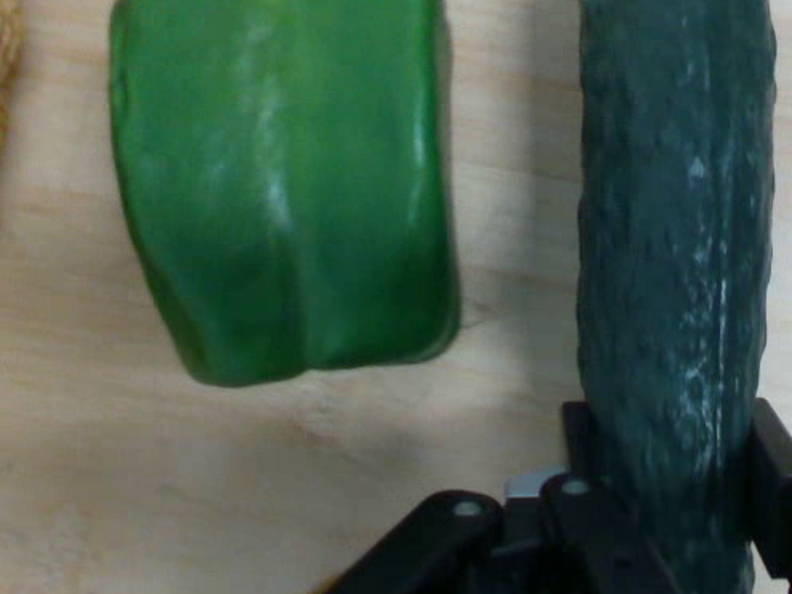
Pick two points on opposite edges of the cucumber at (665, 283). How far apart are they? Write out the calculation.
True size ≈ 3.4 cm
Opposite edges: (578, 283), (767, 284)
Apparent size = √((767 - 578)² + (284 - 283)²) = 189 px
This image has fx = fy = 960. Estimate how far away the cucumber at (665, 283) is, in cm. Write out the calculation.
Distance = focal length · true size / apparent size = 960 · 3.4 / 189 = 17.3 cm
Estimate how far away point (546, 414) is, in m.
0.23
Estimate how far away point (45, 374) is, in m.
0.23
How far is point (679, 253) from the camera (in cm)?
17.0
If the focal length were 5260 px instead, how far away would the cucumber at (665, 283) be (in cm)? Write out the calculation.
Distance = focal length · true size / apparent size = 5260 · 3.4 / 189 = 94.6 cm
